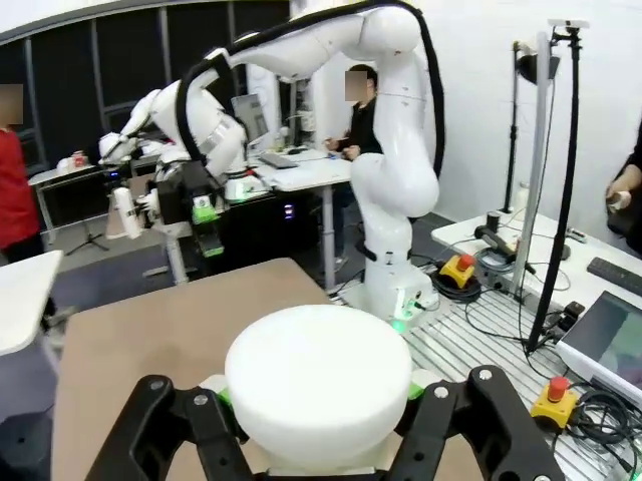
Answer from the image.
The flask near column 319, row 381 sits 3.7 inches from the camera.
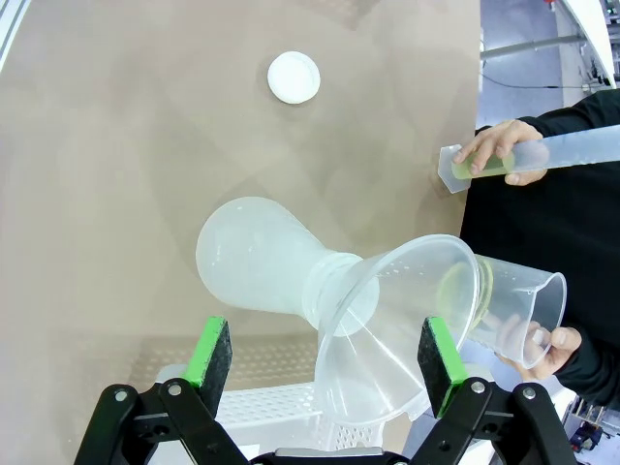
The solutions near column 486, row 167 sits 14.2 inches from the camera.
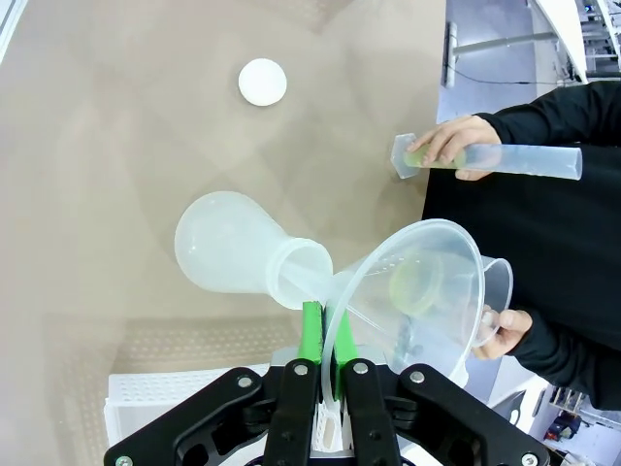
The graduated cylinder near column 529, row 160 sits 12.2 inches from the camera.
